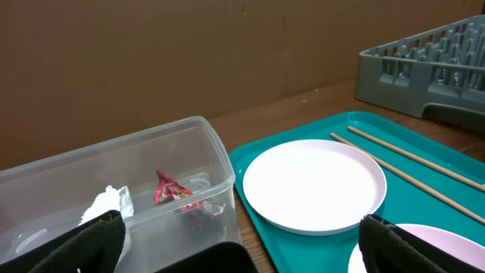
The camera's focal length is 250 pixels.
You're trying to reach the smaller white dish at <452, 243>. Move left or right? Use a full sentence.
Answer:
In the photo, the smaller white dish at <452, 243> is found to the right of the gripper.
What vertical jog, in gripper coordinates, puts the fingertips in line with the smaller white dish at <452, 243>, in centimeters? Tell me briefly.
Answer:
Move 9.3 cm down.
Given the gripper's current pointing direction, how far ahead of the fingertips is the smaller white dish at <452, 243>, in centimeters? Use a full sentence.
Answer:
Along the gripper's pointing direction, the smaller white dish at <452, 243> lies ahead of the fingertips by 7.1 cm.
